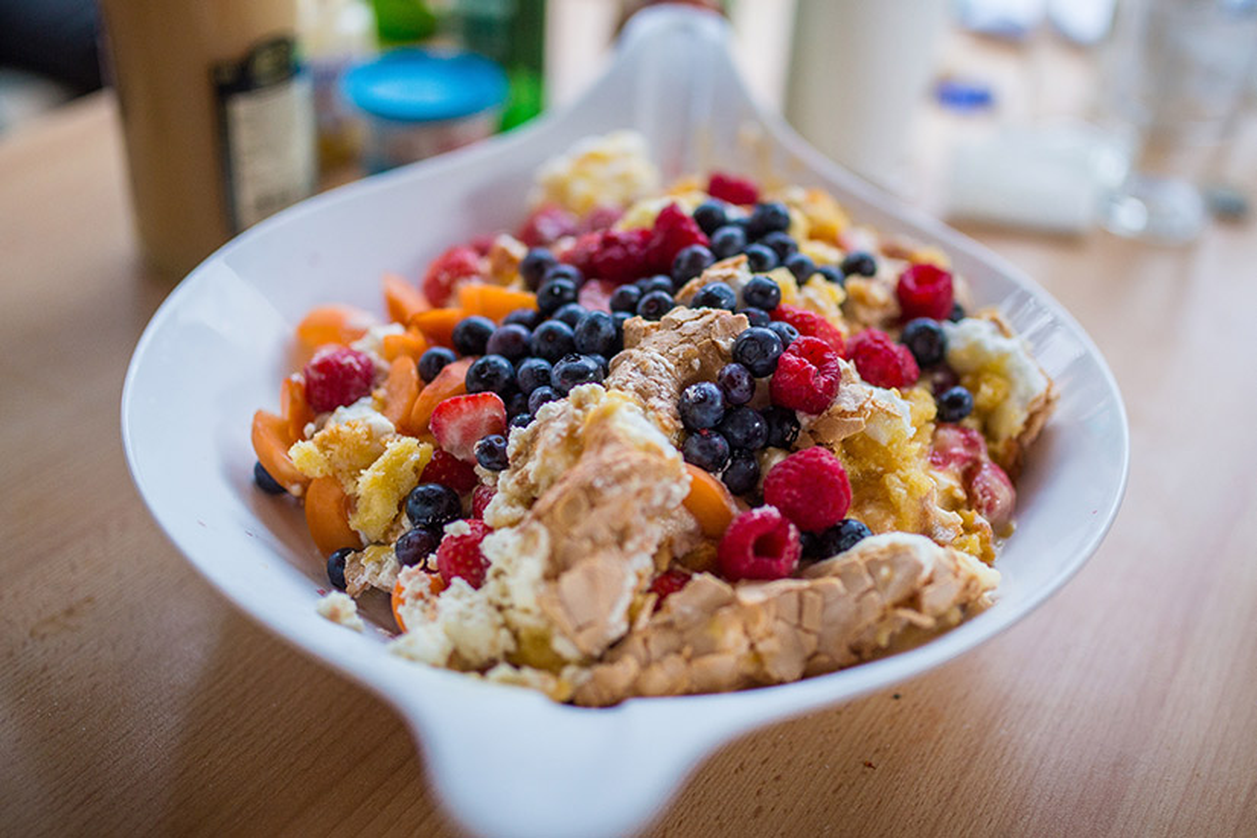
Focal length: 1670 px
which is nearer, the bottle label located at column 265, row 131 or the dessert
The nearer one is the dessert.
what is distance of the apricot slice located at column 329, row 517 to the camera
Roughly is fine.
Somewhere near 18 inches.
